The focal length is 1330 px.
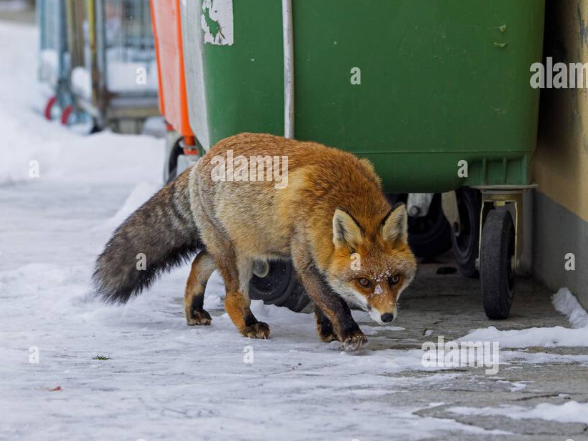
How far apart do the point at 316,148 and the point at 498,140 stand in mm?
795

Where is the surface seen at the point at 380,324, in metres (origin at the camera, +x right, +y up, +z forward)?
(0.36, -0.43, 5.51)

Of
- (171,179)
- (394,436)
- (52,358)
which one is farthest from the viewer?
(171,179)

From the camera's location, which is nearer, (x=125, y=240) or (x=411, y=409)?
(x=411, y=409)

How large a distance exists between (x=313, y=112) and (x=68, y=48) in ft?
23.4

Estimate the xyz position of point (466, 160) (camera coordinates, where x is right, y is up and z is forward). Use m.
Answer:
(0.72, 0.25, 5.54)

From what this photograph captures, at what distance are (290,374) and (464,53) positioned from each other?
1576 millimetres

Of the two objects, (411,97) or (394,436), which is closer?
(394,436)

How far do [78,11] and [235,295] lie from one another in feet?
23.3

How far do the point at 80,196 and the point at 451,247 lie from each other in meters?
3.17

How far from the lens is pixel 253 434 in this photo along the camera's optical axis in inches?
157

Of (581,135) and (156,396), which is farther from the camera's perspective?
(581,135)

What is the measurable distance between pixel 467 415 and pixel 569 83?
2085 mm

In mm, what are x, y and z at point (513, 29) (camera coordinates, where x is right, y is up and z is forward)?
(888, 773, 5414)

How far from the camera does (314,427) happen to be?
13.3 ft

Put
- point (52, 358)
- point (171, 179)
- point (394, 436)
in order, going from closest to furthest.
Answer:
point (394, 436), point (52, 358), point (171, 179)

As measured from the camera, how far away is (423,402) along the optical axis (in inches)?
170

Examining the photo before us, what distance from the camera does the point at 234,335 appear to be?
5.36m

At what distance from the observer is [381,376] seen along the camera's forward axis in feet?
15.4

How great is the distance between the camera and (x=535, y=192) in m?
6.60

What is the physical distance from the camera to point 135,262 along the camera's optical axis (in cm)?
550

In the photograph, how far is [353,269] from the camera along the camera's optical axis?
488 cm

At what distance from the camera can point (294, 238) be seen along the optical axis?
201 inches
